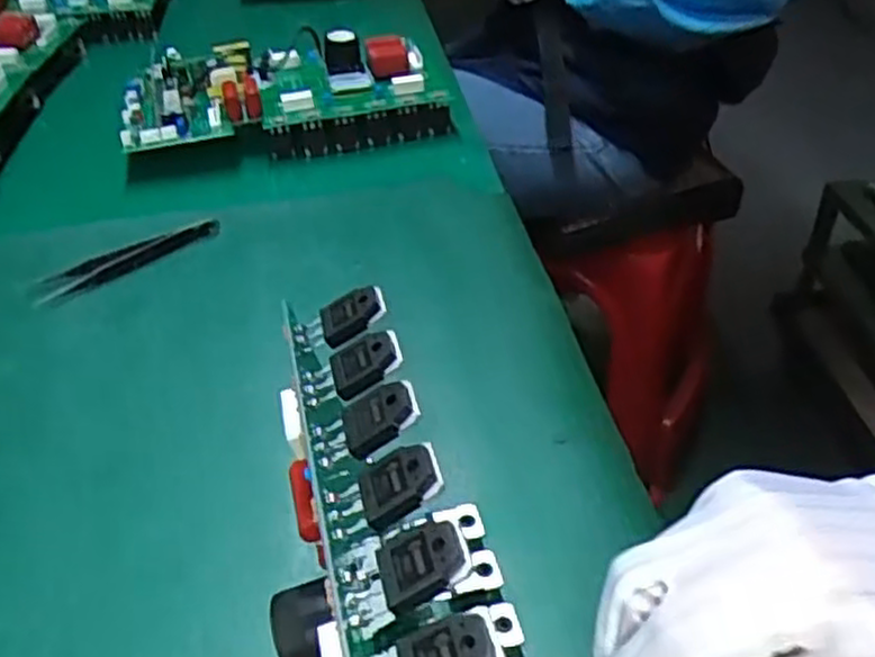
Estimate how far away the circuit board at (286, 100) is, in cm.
61.1
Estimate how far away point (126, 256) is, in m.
0.478
